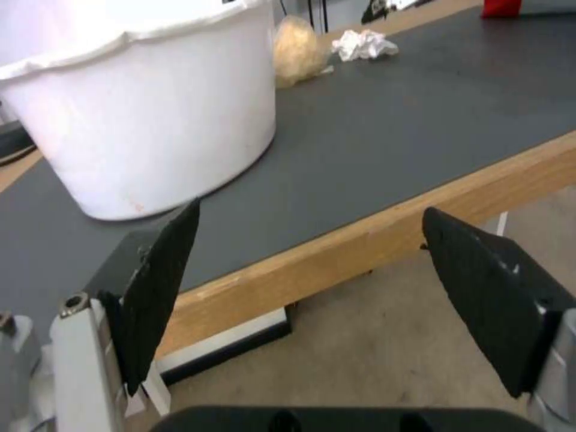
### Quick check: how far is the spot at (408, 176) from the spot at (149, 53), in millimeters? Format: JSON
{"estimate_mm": 166}

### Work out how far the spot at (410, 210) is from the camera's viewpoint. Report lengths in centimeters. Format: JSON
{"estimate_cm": 16.7}

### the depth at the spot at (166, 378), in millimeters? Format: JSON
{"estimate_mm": 1099}

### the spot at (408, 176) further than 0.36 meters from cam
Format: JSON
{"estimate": false}

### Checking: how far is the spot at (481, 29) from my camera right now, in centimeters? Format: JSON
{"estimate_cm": 41.4}

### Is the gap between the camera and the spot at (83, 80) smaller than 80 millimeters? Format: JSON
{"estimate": false}

